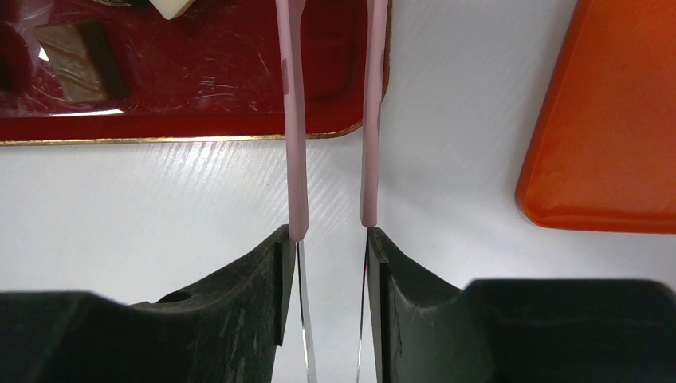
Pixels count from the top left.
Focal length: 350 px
Prompt: If the robot turns its camera a little to the left, does the orange compartment box at (597, 181) move toward the middle of the view?
a) yes
b) no
Response: b

Prompt: Where should a highlight box go to cover the orange compartment box at (597, 181), right or left?
a) right
b) left
Response: a

